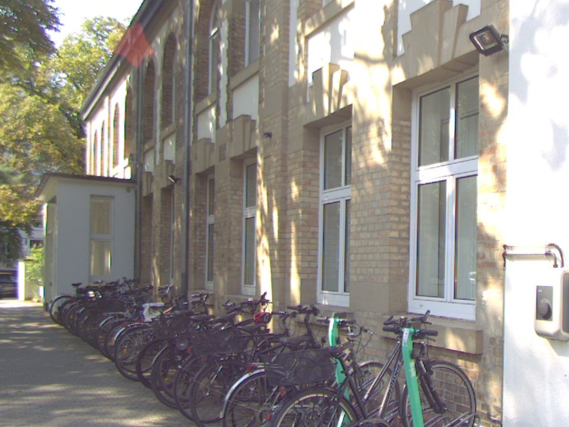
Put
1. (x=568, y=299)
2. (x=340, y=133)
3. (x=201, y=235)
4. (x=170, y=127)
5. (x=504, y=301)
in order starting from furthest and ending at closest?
1. (x=170, y=127)
2. (x=201, y=235)
3. (x=340, y=133)
4. (x=504, y=301)
5. (x=568, y=299)

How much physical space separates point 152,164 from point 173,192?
2520 mm

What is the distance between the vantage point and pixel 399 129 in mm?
6293

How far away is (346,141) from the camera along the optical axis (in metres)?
6.90

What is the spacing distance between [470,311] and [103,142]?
19.4 metres

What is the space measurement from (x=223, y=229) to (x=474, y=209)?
20.8 feet

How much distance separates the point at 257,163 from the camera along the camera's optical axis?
913 centimetres

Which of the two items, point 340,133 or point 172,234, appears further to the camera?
point 172,234

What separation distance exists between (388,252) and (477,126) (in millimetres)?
1750

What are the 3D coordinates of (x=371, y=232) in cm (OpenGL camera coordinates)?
(91, -19, -625)

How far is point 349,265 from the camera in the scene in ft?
21.7

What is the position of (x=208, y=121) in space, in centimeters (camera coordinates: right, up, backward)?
(-140, 166, -1180)

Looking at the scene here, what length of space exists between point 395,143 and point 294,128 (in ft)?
7.28

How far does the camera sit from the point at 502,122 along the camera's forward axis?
454 centimetres

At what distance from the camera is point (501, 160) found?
14.6 ft

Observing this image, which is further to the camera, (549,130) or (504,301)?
(504,301)

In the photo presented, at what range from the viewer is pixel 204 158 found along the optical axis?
1179 centimetres

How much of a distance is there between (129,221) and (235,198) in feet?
24.9

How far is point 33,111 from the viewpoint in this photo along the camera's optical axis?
3287 cm

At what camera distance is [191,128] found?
1267cm

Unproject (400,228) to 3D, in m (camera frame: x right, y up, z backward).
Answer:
(1.22, -0.14, -6.18)

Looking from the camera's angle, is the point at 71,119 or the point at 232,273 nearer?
the point at 232,273

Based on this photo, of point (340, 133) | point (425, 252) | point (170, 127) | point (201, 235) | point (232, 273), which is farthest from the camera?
point (170, 127)
